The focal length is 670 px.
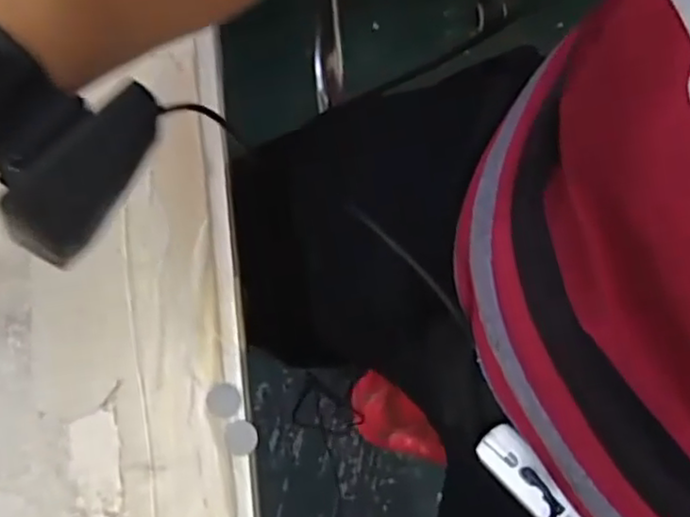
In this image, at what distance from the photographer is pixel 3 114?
221 mm

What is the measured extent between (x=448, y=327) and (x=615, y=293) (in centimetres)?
16.8

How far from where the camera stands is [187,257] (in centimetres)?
36.3

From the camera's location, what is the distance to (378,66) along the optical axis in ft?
4.01

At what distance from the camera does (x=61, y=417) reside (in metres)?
0.35

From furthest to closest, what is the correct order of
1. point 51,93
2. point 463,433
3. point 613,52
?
1. point 463,433
2. point 613,52
3. point 51,93

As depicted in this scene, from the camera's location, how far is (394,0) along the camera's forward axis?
121.8cm

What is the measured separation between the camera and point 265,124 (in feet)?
3.74

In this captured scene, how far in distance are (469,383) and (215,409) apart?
15.8cm

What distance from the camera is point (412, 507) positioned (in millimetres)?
1065

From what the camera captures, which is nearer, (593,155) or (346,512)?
(593,155)

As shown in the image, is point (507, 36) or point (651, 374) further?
point (507, 36)

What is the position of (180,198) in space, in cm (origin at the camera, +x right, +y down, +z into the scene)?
(-9.0, -3.3, 36.7)

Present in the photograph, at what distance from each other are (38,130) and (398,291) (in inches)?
11.64

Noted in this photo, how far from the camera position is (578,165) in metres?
0.28

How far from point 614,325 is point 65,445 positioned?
26.9 cm

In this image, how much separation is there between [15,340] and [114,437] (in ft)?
0.24

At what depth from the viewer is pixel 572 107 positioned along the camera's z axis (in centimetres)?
27.1

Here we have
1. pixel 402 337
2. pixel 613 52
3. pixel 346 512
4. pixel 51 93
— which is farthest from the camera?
pixel 346 512

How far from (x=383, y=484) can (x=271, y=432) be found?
19.5cm

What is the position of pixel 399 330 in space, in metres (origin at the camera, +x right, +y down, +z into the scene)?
(0.040, 0.053, 0.498)

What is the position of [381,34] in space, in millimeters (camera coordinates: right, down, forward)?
(67, -409, 1229)

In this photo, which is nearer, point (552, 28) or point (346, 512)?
point (346, 512)
